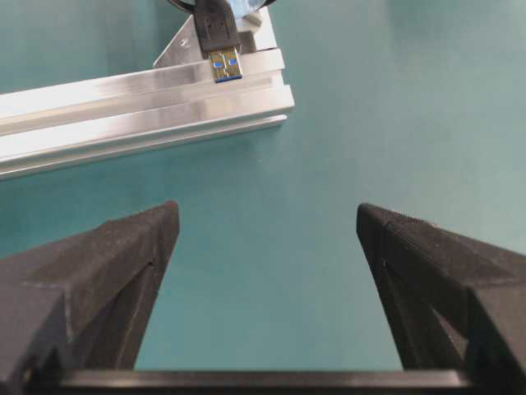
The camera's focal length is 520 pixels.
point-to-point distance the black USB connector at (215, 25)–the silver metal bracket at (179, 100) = 43 millimetres.
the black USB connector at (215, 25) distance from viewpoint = 214 millimetres.
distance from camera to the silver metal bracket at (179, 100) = 243 millimetres.
